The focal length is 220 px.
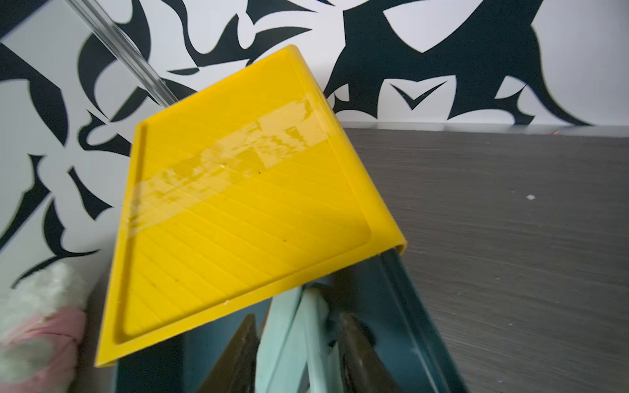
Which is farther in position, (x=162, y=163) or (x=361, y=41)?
(x=361, y=41)

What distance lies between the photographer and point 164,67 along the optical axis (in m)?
0.512

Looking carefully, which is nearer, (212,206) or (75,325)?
(212,206)

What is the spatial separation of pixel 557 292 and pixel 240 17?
566 millimetres

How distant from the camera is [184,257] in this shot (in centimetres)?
14.1

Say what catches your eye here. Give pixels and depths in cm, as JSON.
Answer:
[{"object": "yellow cabinet", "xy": [238, 203], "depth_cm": 14.8}]

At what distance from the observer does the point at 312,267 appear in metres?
0.115

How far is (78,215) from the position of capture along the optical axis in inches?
18.09

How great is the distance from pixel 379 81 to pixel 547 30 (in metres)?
0.203

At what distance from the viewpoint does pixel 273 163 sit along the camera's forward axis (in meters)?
0.154

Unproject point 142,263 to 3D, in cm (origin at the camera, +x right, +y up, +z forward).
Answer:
(-10.9, -4.1, 14.9)

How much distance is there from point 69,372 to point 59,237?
23.6 centimetres

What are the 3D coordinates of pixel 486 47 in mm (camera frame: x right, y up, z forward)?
(251, 193, 301)

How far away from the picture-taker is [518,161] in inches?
13.08

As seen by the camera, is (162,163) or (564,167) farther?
(564,167)

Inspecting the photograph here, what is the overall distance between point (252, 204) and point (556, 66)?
43.2cm

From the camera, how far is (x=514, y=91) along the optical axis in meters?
0.332

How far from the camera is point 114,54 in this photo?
475 mm
